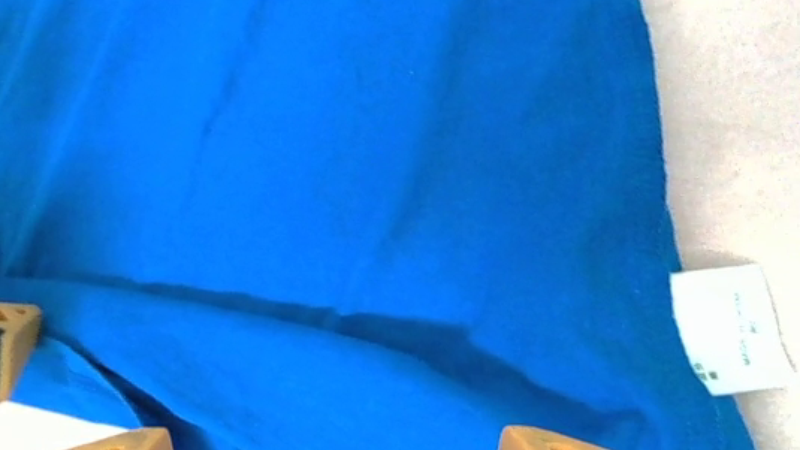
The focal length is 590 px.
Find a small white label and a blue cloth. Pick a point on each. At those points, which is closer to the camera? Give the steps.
Small white label: at (725, 314), depth ≈ 15.3 cm
Blue cloth: at (310, 157), depth ≈ 21.2 cm
Comparison: 15.3 < 21.2
Closer to the camera: small white label
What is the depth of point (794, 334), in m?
0.147
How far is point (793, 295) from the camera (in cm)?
14.7
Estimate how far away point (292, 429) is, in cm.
19.8
